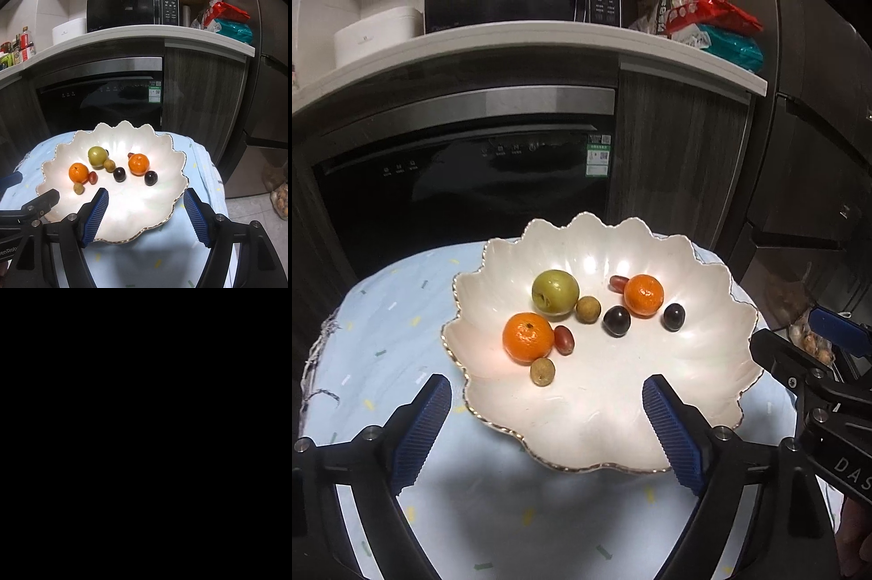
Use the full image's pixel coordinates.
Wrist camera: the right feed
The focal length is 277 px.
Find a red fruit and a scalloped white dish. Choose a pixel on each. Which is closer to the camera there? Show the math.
Red fruit: at (563, 339), depth ~ 25.1 cm
Scalloped white dish: at (594, 414), depth ~ 21.2 cm
Comparison: 21.2 < 25.1
Closer to the camera: scalloped white dish
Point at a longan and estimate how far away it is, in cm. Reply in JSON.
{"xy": [542, 371], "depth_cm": 22.8}
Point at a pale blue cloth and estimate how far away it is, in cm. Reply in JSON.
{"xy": [384, 321], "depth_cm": 29.2}
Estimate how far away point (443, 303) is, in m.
0.31
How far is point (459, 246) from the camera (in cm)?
39.6
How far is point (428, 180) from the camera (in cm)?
43.6
